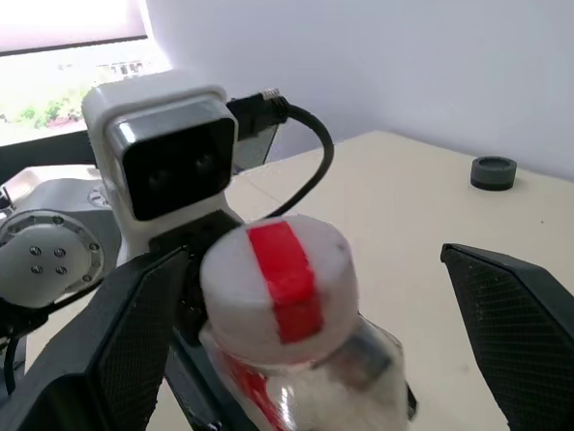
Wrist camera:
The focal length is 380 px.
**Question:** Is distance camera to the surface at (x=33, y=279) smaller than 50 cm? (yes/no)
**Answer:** Yes

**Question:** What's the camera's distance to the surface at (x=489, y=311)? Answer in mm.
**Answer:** 83 mm

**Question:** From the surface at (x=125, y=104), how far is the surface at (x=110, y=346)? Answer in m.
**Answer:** 0.09 m

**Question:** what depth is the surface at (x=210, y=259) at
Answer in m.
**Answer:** 0.11 m

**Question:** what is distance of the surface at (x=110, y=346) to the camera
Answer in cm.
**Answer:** 6 cm

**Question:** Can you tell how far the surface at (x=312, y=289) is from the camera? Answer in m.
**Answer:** 0.09 m

